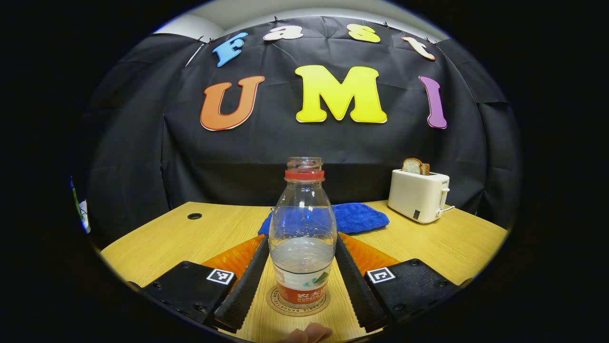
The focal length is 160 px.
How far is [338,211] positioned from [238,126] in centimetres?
49.1

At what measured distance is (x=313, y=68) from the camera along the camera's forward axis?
0.477 meters

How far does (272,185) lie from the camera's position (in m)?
0.527

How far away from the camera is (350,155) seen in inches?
19.68

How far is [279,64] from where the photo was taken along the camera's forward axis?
49.2 cm

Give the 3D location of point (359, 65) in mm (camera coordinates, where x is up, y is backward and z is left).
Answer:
(521, -453, -240)

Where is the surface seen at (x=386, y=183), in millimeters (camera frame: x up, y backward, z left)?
(-46, -519, -318)

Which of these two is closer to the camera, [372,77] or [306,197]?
[306,197]

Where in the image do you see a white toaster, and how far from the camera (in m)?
(417, 195), 0.343 m

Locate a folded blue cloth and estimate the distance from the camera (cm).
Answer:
(357, 216), 38.4 cm

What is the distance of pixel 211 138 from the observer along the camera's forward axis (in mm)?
514

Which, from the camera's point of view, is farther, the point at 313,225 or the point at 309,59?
the point at 309,59

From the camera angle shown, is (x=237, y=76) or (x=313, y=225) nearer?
(x=313, y=225)

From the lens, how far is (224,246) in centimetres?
27.1

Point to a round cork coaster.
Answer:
(296, 312)

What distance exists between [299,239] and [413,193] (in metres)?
0.423

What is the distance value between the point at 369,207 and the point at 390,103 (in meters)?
0.450

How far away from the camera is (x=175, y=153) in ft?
1.729

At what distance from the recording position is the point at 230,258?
0.090m

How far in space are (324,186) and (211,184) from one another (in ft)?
1.511

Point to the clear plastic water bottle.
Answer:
[302, 237]
